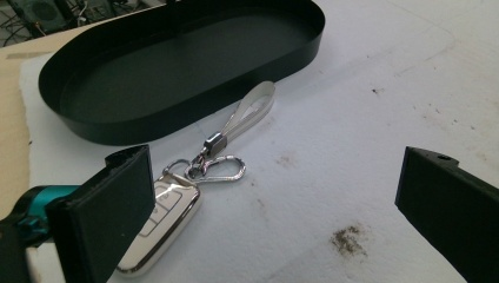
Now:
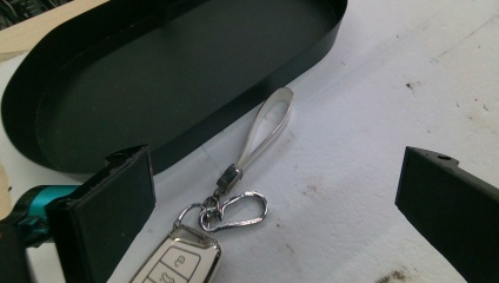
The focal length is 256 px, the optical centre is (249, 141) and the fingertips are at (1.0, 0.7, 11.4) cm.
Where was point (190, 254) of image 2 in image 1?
[173, 192]
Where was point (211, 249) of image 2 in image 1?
[191, 191]
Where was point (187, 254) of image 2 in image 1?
[171, 192]
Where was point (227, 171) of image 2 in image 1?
[213, 135]
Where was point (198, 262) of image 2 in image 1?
[179, 198]
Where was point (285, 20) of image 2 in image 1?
[276, 38]
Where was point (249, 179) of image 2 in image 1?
[232, 148]
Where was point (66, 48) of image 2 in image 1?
[93, 47]
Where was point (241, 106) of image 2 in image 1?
[231, 96]
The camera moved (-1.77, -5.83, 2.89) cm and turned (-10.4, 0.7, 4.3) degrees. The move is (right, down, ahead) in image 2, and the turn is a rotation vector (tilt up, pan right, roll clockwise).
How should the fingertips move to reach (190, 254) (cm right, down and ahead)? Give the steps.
In image 1: (173, 192)
Lens distortion: small
Without the rotation = (173, 192) rotated by (10.4, -0.7, -4.3) degrees = (173, 151)
Disparity in y = 151 − 254 = -103 px
Pixels from centre = 151 − 141 = 10 px
Depth = (focal length × move down − pixels from centre × move ahead) ÷ disparity = (256 × (-5.83) − 10 × 2.89) ÷ (-103) = (-1492.48 − 28.9) ÷ (-103) = -1521.38 ÷ (-103) = 14.8 cm
Right of the camera = (x − centre x) × depth ÷ focal length = (190 − 249) × 14.8 ÷ 256 = -3.4 cm
Down from the camera = (y − centre y) × depth ÷ focal length = (254 − 141) × 14.8 ÷ 256 = 6.5 cm
From the fingertips = (right, down, depth) − fingertips = (-3.4, 6.5, 14.8) − (1.0, 0.7, 11.4) = (-4.4, 5.8, 3.4) cm
Between the fingers? no
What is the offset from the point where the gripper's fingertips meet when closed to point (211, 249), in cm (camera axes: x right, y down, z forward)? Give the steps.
In image 1: (191, 191)
Lens distortion: small
Without the rotation = (191, 191) rotated by (10.4, -0.7, -4.3) degrees = (191, 148)
Disparity in y = 148 − 249 = -101 px
Pixels from centre = 148 − 141 = 7 px
Depth = (focal length × move down − pixels from centre × move ahead) ÷ disparity = (256 × (-5.83) − 7 × 2.89) ÷ (-101) = (-1492.48 − 20.23) ÷ (-101) = -1512.71 ÷ (-101) = 15.0 cm
Right of the camera = (x − centre x) × depth ÷ focal length = (211 − 249) × 15.0 ÷ 256 = -2.2 cm
Down from the camera = (y − centre y) × depth ÷ focal length = (249 − 141) × 15.0 ÷ 256 = 6.3 cm
From the fingertips = (right, down, depth) − fingertips = (-2.2, 6.3, 15.0) − (1.0, 0.7, 11.4) = (-3.2, 5.6, 3.6) cm
Between the fingers? no
